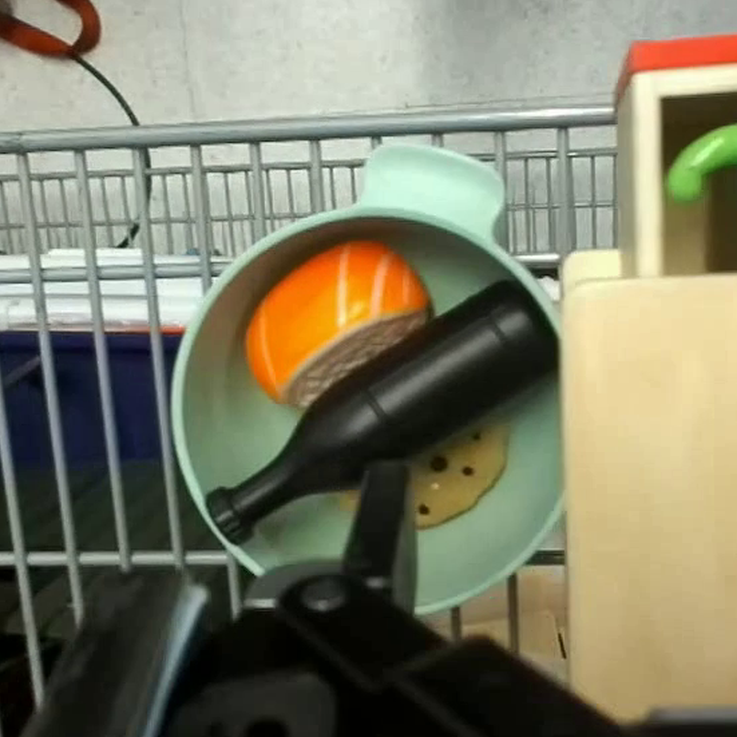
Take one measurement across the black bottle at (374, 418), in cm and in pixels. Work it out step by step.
True size ≈ 10.9 cm
Endpoints: (213, 519), (545, 313)
Apparent size = √((545 − 213)² + (519 − 313)²) = 391 px
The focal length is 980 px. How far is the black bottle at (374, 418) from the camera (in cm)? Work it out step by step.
Distance = focal length × true size / apparent size = 980 × 10.9 / 391 = 27.3 cm
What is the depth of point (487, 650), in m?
0.096
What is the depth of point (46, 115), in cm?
101.9
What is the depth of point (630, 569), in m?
0.216
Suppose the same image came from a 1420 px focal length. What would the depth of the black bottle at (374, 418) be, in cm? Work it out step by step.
Distance = focal length × true size / apparent size = 1420 × 10.9 / 391 = 39.6 cm
